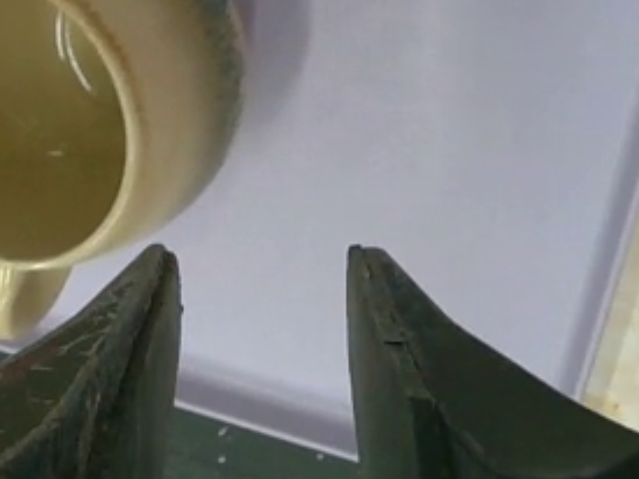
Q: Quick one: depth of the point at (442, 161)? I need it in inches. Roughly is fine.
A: 12 inches.
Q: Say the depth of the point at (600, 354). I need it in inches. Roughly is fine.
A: 12 inches.
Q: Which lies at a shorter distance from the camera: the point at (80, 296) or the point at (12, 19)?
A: The point at (12, 19).
